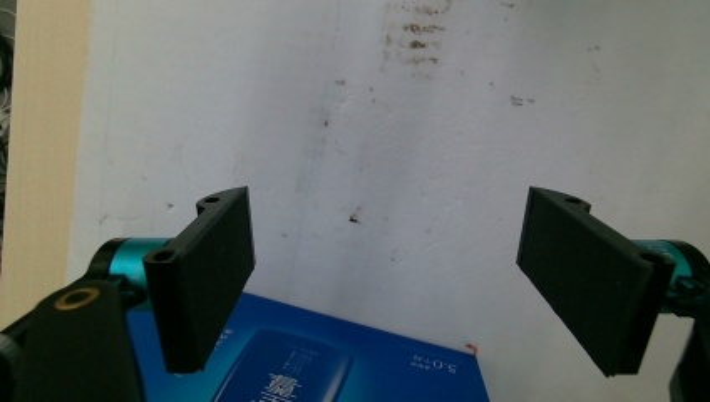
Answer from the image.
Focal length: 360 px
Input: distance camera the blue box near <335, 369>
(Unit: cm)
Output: 22.8 centimeters.
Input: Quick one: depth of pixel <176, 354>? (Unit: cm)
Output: 7.1 centimeters.
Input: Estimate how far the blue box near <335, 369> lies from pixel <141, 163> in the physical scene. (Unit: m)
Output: 0.226 meters.
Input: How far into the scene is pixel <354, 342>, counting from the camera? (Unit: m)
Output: 0.262 meters.
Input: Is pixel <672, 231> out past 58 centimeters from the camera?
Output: Nope.
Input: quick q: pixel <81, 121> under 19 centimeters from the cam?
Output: Nope.
